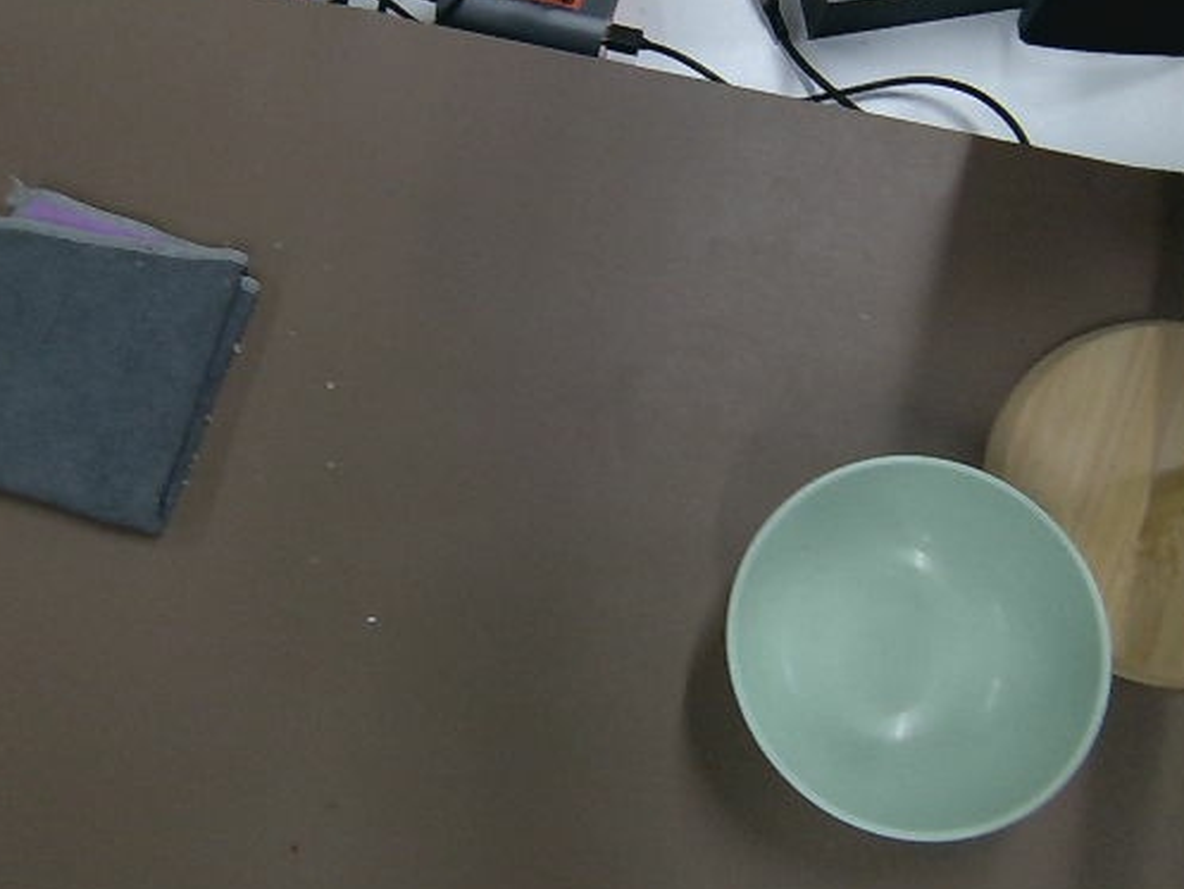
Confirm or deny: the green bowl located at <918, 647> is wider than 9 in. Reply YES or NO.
NO.
